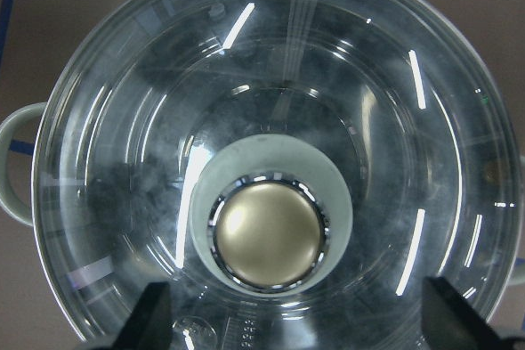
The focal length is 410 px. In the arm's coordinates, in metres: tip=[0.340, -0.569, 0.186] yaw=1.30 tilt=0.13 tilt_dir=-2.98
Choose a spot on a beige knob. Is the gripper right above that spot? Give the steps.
Beige knob: at (269, 231)
Going straight down, the gripper lands at: (293, 288)
Gap right in the image ≈ -0.008 m
Gap up in the image ≈ 0.024 m
Image right, in the arm's axes = (cos(yaw), sin(yaw)) = (cos(1.30), sin(1.30)) = (0.267, 0.964)
Image up, in the arm's axes = (-sin(yaw), cos(yaw)) = (-0.964, 0.267)
Move = gap right × image right + gap up × image up = -0.008 × (0.267, 0.964) + 0.024 × (-0.964, 0.267) = (-0.025, -0.001) m
Goal = tip + move = (0.340, -0.569) + (-0.025, -0.001) = (0.315, -0.570) m
Length of the move = √((-0.025)² + (-0.001)²) = 0.025 m
Lined up (within 0.02 m)? 0.025 ≥ 0.02, so no
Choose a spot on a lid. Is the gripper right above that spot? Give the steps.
Lid: at (276, 140)
Going straight down, the gripper lands at: (293, 288)
Gap right in the image ≈ -0.006 m
Gap up in the image ≈ 0.058 m
Image right, in the arm's axes = (cos(yaw), sin(yaw)) = (cos(1.30), sin(1.30)) = (0.267, 0.964)
Image up, in the arm's axes = (-sin(yaw), cos(yaw)) = (-0.964, 0.267)
Move = gap right × image right + gap up × image up = -0.006 × (0.267, 0.964) + 0.058 × (-0.964, 0.267) = (-0.058, 0.010) m
Goal = tip + move = (0.340, -0.569) + (-0.058, 0.010) = (0.282, -0.559) m
Length of the move = √((-0.058)² + 0.010²) = 0.059 m
Lined up (within 0.02 m)? 0.059 ≥ 0.02, so no
